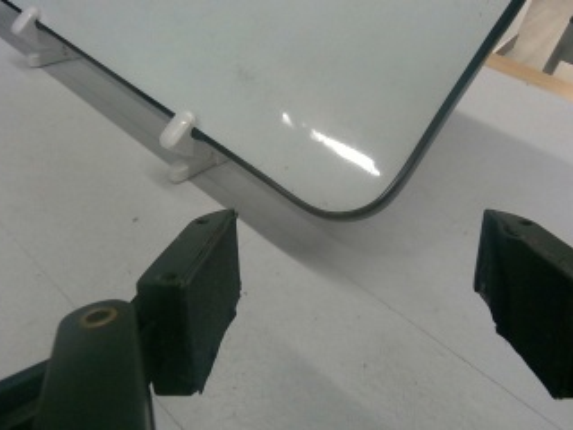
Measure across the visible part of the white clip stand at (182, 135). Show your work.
Real size ≈ 3.5 cm
Opposite edges: (173, 115), (199, 172)
Apparent size = √((199 - 173)² + (172 - 115)²) = 63 px
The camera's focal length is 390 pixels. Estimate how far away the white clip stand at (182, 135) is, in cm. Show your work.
Depth = focal length × real size / apparent size = 390 × 3.5 / 63 = 21.7 cm
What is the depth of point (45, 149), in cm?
22.3
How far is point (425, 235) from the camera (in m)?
0.213
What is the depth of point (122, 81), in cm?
22.8
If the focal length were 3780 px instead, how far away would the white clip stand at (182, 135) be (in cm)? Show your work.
Depth = focal length × real size / apparent size = 3780 × 3.5 / 63 = 210.0 cm
